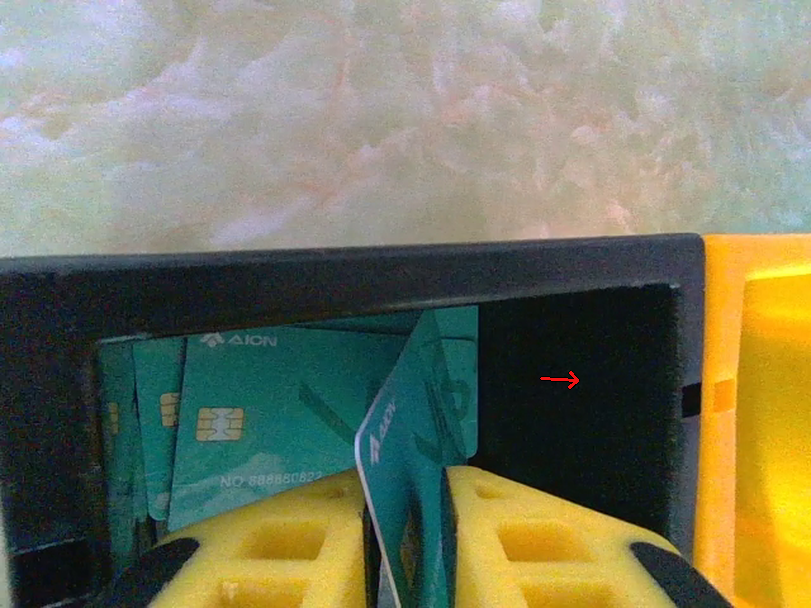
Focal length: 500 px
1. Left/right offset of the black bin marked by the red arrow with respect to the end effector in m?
Should be 0.042 m right.
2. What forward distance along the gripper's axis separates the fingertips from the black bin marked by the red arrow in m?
0.033 m or so.
